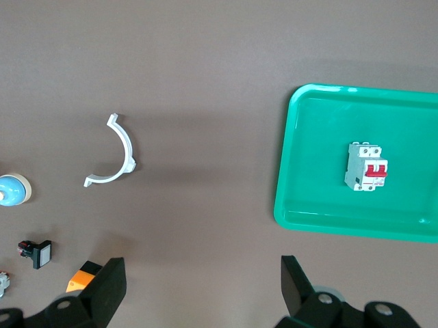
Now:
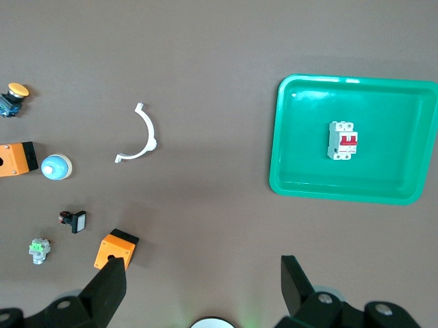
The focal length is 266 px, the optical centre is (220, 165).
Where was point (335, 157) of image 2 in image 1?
[356, 188]
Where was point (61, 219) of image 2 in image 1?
[20, 250]
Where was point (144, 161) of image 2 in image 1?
[120, 184]
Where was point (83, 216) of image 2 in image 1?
[47, 248]
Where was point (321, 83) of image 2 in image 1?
[343, 95]
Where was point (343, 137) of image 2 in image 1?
[370, 167]
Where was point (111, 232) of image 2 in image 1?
[83, 265]
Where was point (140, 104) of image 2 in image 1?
[114, 116]
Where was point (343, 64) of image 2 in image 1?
[370, 71]
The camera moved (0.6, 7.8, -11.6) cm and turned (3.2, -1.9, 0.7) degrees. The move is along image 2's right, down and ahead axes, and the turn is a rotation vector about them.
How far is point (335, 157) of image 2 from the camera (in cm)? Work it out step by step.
Same point in image 1: (356, 188)
Lens distortion: small
Corrected for the turn = (356, 188) rotated by (-3.2, 1.9, -0.7) degrees = (369, 202)
Shift in y = 202 − 157 = 45 px
Pixels from centre = 202 − 165 = 37 px
Depth = (focal length × move down − pixels from centre × move ahead) ÷ shift = (266 × 7.8 − 37 × (-11.6)) ÷ 45 = (2074.8 − (-429.2)) ÷ 45 = 2504 ÷ 45 = 55.6 cm
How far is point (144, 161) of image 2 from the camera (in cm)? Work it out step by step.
Same point in image 1: (120, 184)
Lens distortion: small
Corrected for the turn = (120, 184) rotated by (-3.2, 1.9, -0.7) degrees = (130, 200)
Shift in y = 200 − 161 = 39 px
Pixels from centre = 200 − 165 = 35 px
Depth = (focal length × move down − pixels from centre × move ahead) ÷ shift = (266 × 7.8 − 35 × (-11.6)) ÷ 39 = (2074.8 − (-406)) ÷ 39 = 2480.8 ÷ 39 = 63.6 cm
